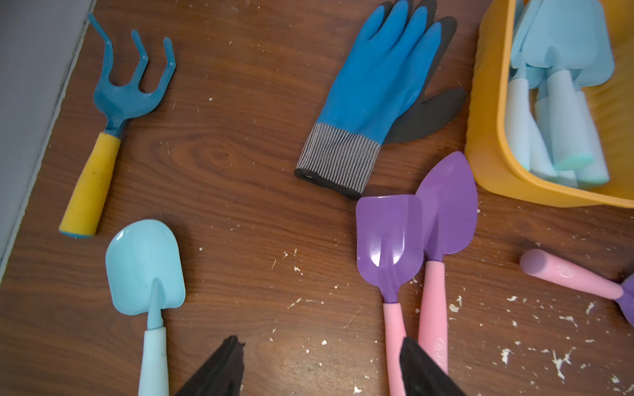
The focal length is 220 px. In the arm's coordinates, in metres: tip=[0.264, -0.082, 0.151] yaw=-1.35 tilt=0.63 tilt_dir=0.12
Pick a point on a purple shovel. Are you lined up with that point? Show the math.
Purple shovel: at (388, 216)
Spot straight below the gripper: (308, 287)
Error right in the picture ≈ 0.080 m
Error up in the picture ≈ 0.067 m
Picture right, in the arm's axes = (cos(yaw), sin(yaw)) = (cos(-1.35), sin(-1.35)) = (0.219, -0.976)
Picture up, in the arm's axes = (-sin(yaw), cos(yaw)) = (0.976, 0.219)
Move = error right × picture right + error up × picture up = 0.080 × (0.219, -0.976) + 0.067 × (0.976, 0.219) = (0.083, -0.063) m
New position = tip + move = (0.264, -0.082) + (0.083, -0.063) = (0.347, -0.145) m
Length of the move = √(0.083² + (-0.063)²) = 0.104 m
Lined up (within 0.02 m)? 0.104 ≥ 0.02, so no
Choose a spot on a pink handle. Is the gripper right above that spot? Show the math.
Pink handle: at (432, 327)
Spot straight below the gripper: (308, 287)
Error right in the picture ≈ 0.114 m
Error up in the picture ≈ -0.030 m
Picture right, in the arm's axes = (cos(yaw), sin(yaw)) = (cos(-1.35), sin(-1.35)) = (0.219, -0.976)
Picture up, in the arm's axes = (-sin(yaw), cos(yaw)) = (0.976, 0.219)
Move = error right × picture right + error up × picture up = 0.114 × (0.219, -0.976) + (-0.030) × (0.976, 0.219) = (-0.004, -0.118) m
New position = tip + move = (0.264, -0.082) + (-0.004, -0.118) = (0.260, -0.200) m
Length of the move = √((-0.004)² + (-0.118)²) = 0.118 m
Lined up (within 0.02 m)? 0.118 ≥ 0.02, so no
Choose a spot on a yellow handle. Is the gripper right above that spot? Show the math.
Yellow handle: at (84, 208)
Spot straight below the gripper: (308, 287)
Error right in the picture ≈ -0.225 m
Error up in the picture ≈ 0.077 m
Picture right, in the arm's axes = (cos(yaw), sin(yaw)) = (cos(-1.35), sin(-1.35)) = (0.219, -0.976)
Picture up, in the arm's axes = (-sin(yaw), cos(yaw)) = (0.976, 0.219)
Move = error right × picture right + error up × picture up = -0.225 × (0.219, -0.976) + 0.077 × (0.976, 0.219) = (0.026, 0.236) m
New position = tip + move = (0.264, -0.082) + (0.026, 0.236) = (0.290, 0.154) m
Length of the move = √(0.026² + 0.236²) = 0.237 m
Lined up (within 0.02 m)? 0.237 ≥ 0.02, so no
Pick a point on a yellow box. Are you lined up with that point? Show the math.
Yellow box: at (500, 175)
Spot straight below the gripper: (308, 287)
Error right in the picture ≈ 0.180 m
Error up in the picture ≈ 0.101 m
Picture right, in the arm's axes = (cos(yaw), sin(yaw)) = (cos(-1.35), sin(-1.35)) = (0.219, -0.976)
Picture up, in the arm's axes = (-sin(yaw), cos(yaw)) = (0.976, 0.219)
Move = error right × picture right + error up × picture up = 0.180 × (0.219, -0.976) + 0.101 × (0.976, 0.219) = (0.138, -0.154) m
New position = tip + move = (0.264, -0.082) + (0.138, -0.154) = (0.402, -0.236) m
Length of the move = √(0.138² + (-0.154)²) = 0.207 m
Lined up (within 0.02 m)? 0.207 ≥ 0.02, so no
